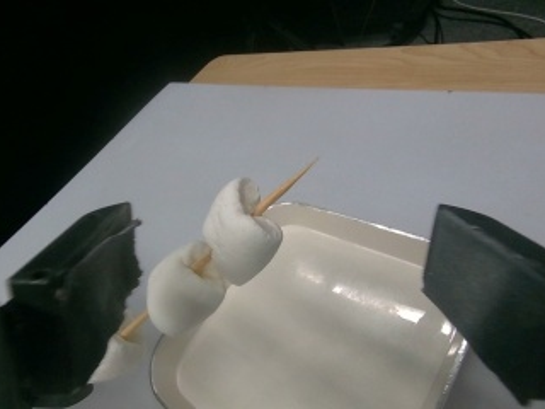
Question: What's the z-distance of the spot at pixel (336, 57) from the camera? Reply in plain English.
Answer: The camera is 43.5 cm from the spot at pixel (336, 57).

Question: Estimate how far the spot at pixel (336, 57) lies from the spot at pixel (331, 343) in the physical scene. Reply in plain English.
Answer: About 33.9 cm apart.

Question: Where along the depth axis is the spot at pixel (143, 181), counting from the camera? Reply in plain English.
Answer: 39.3 cm from the camera.

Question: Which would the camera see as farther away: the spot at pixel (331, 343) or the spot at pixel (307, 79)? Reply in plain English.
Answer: The spot at pixel (307, 79), by depth.

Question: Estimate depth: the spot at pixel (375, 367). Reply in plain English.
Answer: The spot at pixel (375, 367) sits about 19.1 cm away.

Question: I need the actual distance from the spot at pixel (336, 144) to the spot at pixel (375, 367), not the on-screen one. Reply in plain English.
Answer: I'd say 17.9 cm.

